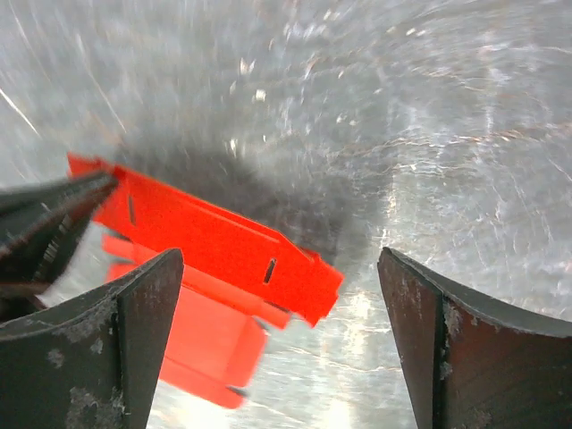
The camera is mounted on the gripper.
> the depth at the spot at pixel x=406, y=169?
26.4 cm
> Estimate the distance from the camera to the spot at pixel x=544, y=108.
24.0 cm
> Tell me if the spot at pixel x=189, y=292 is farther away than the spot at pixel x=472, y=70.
yes
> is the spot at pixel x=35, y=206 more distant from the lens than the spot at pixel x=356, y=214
no
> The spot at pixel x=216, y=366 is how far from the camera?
32.8 cm
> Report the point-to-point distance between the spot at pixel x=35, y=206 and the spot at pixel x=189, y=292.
15.1 cm
